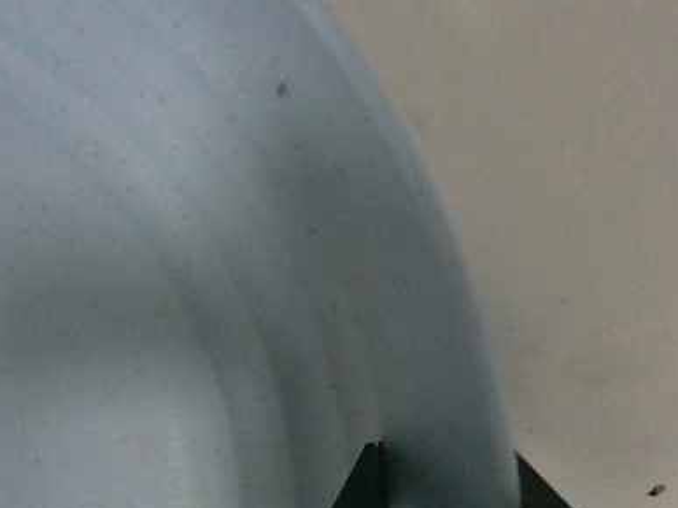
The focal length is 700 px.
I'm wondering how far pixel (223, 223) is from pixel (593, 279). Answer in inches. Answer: 2.2 inches
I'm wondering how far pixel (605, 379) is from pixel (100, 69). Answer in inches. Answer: 3.4 inches
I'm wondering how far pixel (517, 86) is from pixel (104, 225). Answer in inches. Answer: 2.5 inches
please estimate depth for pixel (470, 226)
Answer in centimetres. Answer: 10.2 centimetres
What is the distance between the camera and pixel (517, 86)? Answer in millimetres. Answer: 100 millimetres
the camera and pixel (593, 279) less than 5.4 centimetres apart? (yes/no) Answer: no
